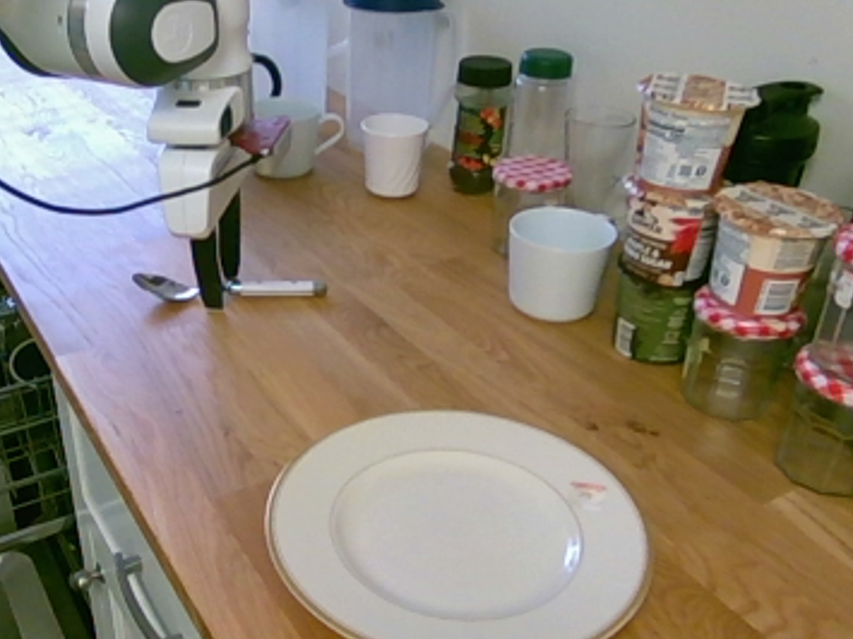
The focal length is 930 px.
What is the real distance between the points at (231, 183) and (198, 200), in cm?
9.4
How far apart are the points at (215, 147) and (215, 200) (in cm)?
5.2
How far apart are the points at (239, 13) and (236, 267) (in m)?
0.272
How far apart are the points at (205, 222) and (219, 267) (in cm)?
8.6
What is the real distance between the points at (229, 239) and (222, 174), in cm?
12.0
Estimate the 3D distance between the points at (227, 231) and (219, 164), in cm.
11.8
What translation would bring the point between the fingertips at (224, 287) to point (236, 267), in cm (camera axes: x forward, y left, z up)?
2.8, -1.0, 2.3
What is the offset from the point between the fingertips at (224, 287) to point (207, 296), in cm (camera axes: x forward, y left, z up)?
-4.4, 1.2, -1.3
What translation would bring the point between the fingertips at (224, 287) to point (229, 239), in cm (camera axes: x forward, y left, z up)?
1.3, -0.4, 5.1
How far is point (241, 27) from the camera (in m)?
0.796
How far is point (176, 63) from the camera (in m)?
0.730
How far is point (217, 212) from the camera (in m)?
0.838
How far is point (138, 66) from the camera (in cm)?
71.5
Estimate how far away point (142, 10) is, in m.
0.697
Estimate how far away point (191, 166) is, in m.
0.786
